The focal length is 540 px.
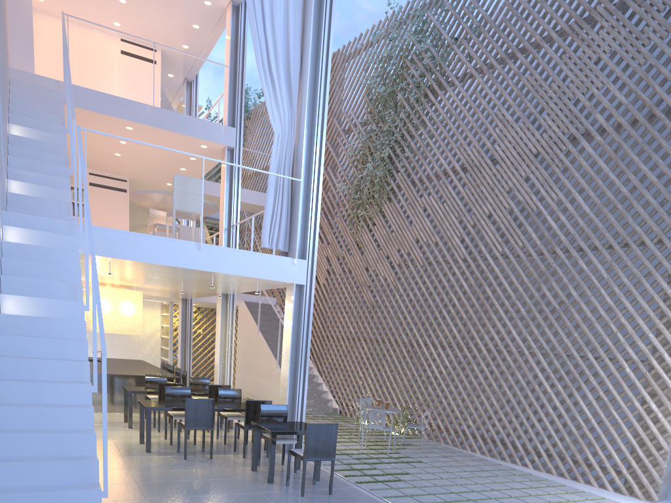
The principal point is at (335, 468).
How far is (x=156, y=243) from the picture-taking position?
331 centimetres

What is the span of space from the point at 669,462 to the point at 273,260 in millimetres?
2985

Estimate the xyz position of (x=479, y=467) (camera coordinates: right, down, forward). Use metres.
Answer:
(1.12, 0.00, 4.18)

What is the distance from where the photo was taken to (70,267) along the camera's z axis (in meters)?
2.85

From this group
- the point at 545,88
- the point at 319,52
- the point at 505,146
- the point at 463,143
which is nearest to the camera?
the point at 319,52

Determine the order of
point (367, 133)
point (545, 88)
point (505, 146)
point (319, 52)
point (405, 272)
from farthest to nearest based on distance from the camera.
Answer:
point (367, 133)
point (405, 272)
point (505, 146)
point (545, 88)
point (319, 52)

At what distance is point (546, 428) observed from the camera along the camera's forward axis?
14.1 feet

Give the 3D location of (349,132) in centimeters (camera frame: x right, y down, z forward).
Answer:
(16, -384, 617)

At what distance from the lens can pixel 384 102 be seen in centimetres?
564

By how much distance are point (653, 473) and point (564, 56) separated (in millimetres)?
3072

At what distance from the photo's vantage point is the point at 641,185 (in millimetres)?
3533

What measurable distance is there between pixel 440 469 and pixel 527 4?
364 cm

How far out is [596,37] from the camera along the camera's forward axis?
3.71 meters

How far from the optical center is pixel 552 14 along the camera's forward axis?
397cm

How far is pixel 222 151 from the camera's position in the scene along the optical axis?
5180 millimetres

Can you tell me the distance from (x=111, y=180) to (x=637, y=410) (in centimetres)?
622

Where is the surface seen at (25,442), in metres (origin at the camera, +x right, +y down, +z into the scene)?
(-1.24, -0.10, 2.16)

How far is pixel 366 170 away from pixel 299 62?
2220mm

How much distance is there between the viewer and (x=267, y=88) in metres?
3.51

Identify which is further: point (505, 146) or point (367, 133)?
point (367, 133)

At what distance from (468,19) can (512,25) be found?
2.12 ft

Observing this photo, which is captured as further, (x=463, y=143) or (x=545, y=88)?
(x=463, y=143)

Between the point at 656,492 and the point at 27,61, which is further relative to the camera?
the point at 27,61
